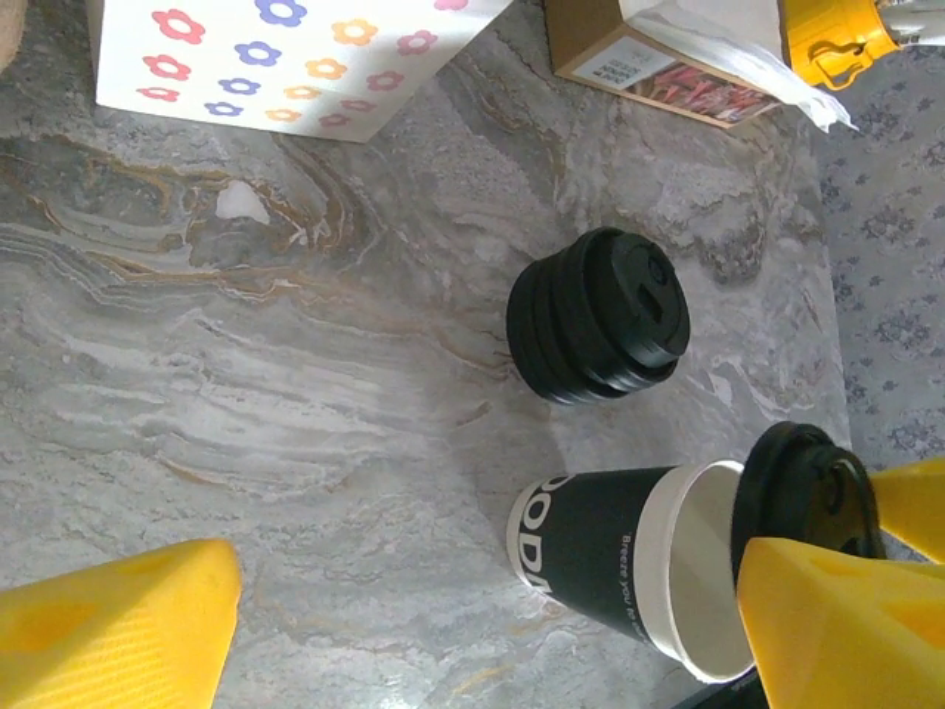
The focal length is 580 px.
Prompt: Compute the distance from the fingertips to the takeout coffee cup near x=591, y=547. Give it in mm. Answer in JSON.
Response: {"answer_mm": 169}

